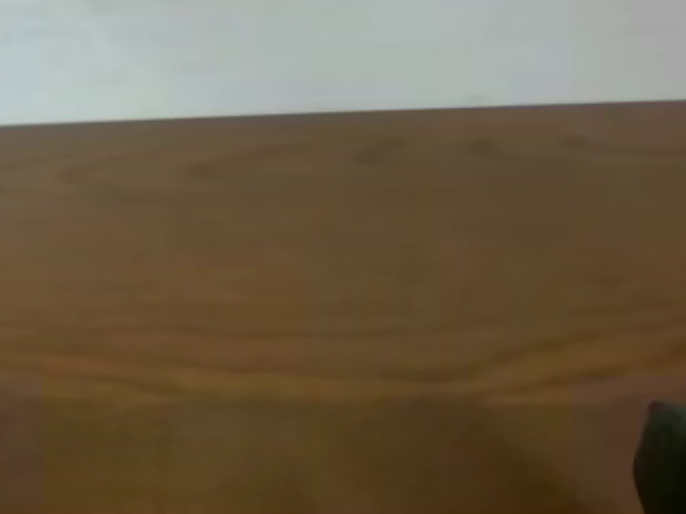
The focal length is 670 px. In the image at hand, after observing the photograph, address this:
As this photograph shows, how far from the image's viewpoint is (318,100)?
0.608 m

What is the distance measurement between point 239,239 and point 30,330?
14.2cm

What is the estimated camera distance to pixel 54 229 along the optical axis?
0.468m

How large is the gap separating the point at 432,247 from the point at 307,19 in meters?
0.253

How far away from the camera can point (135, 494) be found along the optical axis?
0.293m

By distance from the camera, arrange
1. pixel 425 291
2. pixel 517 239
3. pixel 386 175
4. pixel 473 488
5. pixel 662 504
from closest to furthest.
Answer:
1. pixel 662 504
2. pixel 473 488
3. pixel 425 291
4. pixel 517 239
5. pixel 386 175

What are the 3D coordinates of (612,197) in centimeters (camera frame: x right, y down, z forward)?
(18.5, -4.2, 47.5)

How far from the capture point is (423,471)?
0.981ft

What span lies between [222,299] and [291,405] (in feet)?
0.310

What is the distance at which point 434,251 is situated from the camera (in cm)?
43.2

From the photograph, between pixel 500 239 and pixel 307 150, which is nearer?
pixel 500 239

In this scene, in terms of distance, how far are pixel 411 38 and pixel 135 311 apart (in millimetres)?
340

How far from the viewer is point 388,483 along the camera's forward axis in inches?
11.59

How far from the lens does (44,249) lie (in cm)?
44.9

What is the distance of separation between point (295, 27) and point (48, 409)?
37.9cm

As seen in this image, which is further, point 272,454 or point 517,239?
point 517,239

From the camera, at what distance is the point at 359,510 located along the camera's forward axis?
285 millimetres

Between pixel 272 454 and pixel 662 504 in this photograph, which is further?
pixel 272 454

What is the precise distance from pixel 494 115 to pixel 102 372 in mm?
403

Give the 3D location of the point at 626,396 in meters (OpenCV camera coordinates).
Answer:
(0.133, 0.065, 0.330)

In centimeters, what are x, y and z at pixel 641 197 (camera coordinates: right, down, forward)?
(20.4, -4.1, 47.4)

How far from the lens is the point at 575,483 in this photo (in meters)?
0.293

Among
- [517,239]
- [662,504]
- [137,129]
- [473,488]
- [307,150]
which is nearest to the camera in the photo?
[662,504]
